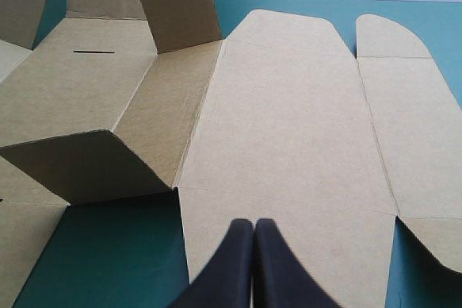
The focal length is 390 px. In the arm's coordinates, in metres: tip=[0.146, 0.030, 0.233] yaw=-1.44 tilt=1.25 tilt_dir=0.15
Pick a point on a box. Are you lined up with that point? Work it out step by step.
Box: at (289, 130)
Where the gripper would land if it went straight down: below the picture
Gap right in the picture ≈ 0.032 m
Gap up in the picture ≈ 0.234 m
Picture right, in the arm's axes = (cos(yaw), sin(yaw)) = (cos(-1.44), sin(-1.44)) = (0.130, -0.991)
Picture up, in the arm's axes = (-sin(yaw), cos(yaw)) = (0.991, 0.130)
Move = gap right × picture right + gap up × picture up = 0.032 × (0.130, -0.991) + 0.234 × (0.991, 0.130) = (0.236, -0.001) m
Target = tip + move = (0.146, 0.030) + (0.236, -0.001) = (0.382, 0.029) m
Distance to move = √(0.236² + (-0.001)²) = 0.236 m
Lined up (within 0.02 m)? 0.236 ≥ 0.02, so no
